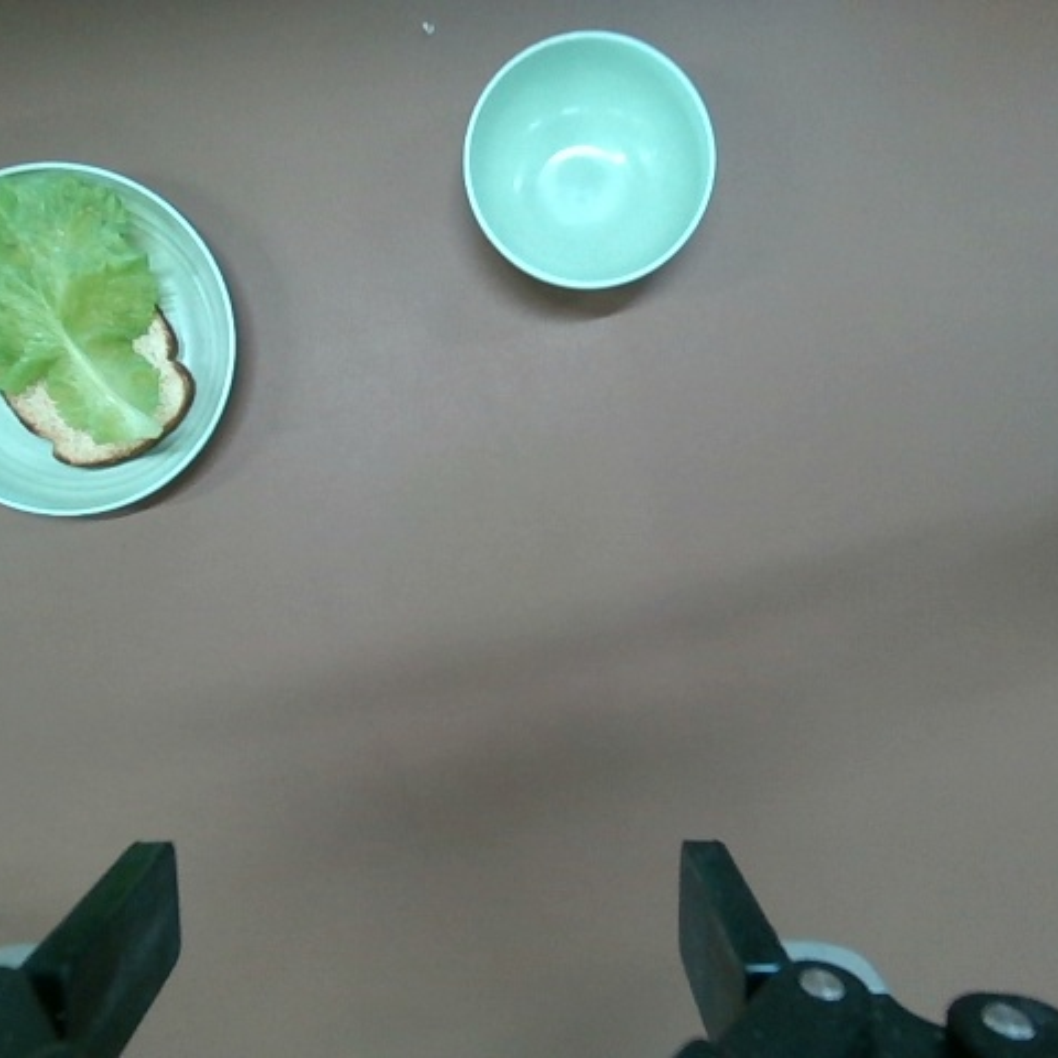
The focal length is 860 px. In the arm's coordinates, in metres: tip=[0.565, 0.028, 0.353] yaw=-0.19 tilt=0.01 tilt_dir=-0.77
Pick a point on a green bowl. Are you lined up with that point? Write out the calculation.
Green bowl: pixel (589, 144)
Going straight down, the gripper lands at: (462, 584)
Offset right in the picture ~ 0.078 m
Offset up in the picture ~ 0.255 m
Picture right, in the arm's axes = (cos(yaw), sin(yaw)) = (cos(-0.19), sin(-0.19)) = (0.982, -0.189)
Picture up, in the arm's axes = (-sin(yaw), cos(yaw)) = (0.189, 0.982)
Move = offset right * picture right + offset up * picture up = 0.078 * (0.982, -0.189) + 0.255 * (0.189, 0.982) = (0.125, 0.236) m
Goal = tip + move = (0.565, 0.028) + (0.125, 0.236) = (0.690, 0.264) m
Distance to move = sqrt(0.125**2 + 0.236**2) = 0.267 m
Lined up (within 0.02 m)? 0.267 >= 0.02, so no
